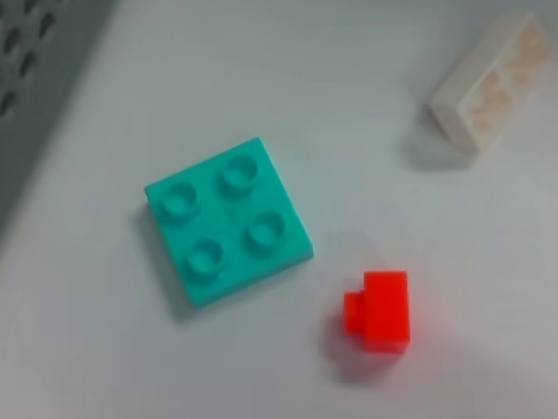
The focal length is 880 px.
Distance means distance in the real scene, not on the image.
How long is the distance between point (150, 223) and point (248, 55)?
5.2 centimetres

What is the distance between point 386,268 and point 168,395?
5.9 cm

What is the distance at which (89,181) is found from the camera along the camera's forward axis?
0.730 ft

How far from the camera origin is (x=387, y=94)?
8.87 inches

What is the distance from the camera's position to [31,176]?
217mm

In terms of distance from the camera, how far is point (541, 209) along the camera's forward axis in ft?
0.70

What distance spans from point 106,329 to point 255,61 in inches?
3.10

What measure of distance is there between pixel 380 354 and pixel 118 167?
3.13 inches

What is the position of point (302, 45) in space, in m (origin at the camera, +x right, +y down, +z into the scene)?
(0.006, -0.043, 0.231)

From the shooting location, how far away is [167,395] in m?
0.21

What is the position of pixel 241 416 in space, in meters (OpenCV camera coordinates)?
(-0.009, 0.047, 0.204)

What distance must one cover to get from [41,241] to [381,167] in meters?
0.09

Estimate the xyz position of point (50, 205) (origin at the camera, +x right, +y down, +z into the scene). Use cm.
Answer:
(-5.8, -0.1, 22.1)

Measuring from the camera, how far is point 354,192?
218mm

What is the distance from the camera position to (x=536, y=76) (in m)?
0.22

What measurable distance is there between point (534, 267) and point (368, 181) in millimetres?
43

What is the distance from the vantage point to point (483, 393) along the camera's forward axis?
20.3cm

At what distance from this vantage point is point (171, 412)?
0.20 meters
